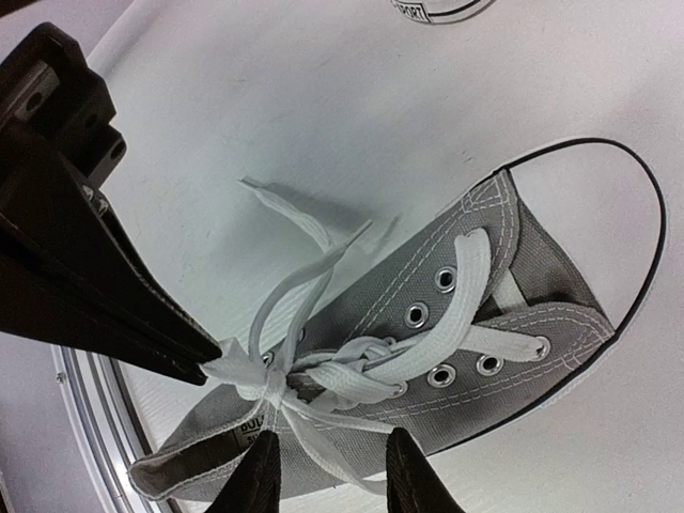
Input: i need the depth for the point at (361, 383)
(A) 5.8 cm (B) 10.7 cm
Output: (B) 10.7 cm
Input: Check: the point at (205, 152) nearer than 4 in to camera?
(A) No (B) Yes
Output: (A) No
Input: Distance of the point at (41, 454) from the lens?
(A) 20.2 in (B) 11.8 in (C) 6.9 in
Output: (B) 11.8 in
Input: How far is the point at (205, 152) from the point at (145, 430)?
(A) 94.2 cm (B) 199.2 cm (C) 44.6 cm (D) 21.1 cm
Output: (D) 21.1 cm
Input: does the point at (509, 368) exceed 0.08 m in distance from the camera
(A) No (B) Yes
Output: (B) Yes
